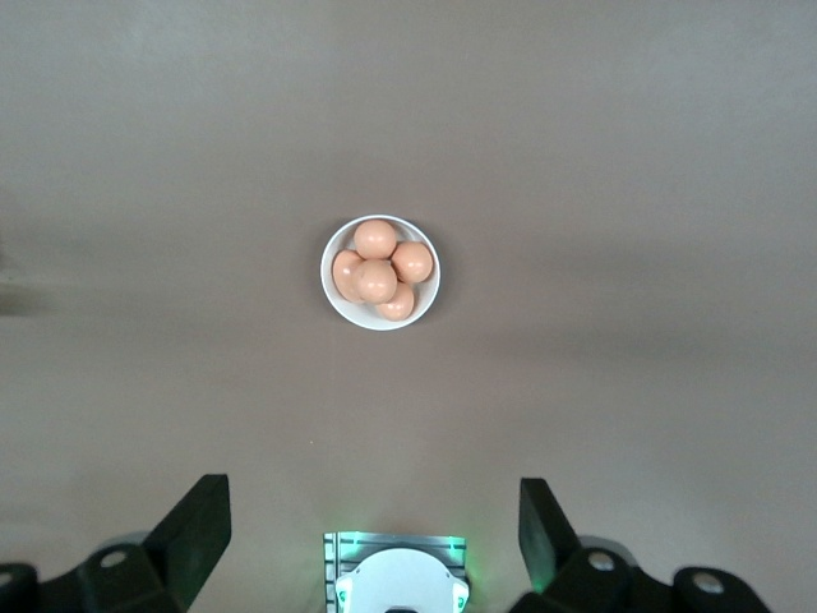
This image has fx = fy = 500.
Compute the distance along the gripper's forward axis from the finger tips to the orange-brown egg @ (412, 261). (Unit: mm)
Looks like 331 mm.
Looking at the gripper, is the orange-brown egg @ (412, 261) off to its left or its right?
Right, that's it.
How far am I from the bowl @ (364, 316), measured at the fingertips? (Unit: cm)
36.4 cm away.
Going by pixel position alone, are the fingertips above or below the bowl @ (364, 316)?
The fingertips appear below the bowl @ (364, 316) in the image.
